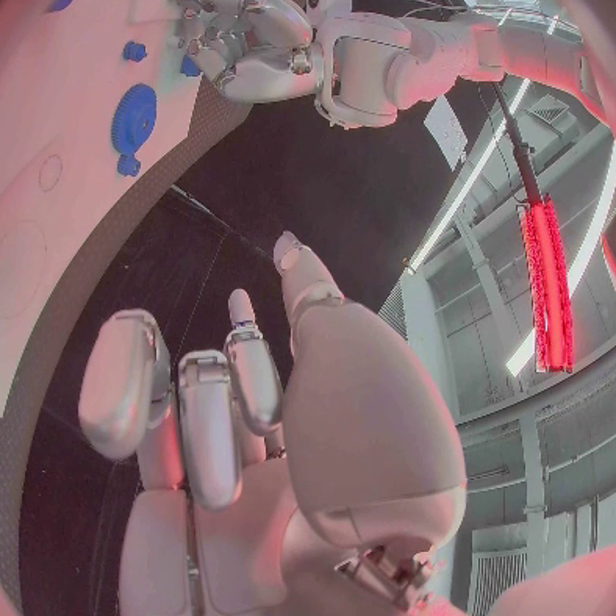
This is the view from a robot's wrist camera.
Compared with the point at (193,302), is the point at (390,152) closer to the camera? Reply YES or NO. NO.
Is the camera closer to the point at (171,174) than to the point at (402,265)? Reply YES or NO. YES.
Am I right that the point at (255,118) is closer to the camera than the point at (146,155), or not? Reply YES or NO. NO.
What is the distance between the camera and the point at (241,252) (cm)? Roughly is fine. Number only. 91
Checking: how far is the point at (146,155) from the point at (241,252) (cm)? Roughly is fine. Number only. 72
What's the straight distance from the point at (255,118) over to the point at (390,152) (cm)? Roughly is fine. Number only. 64
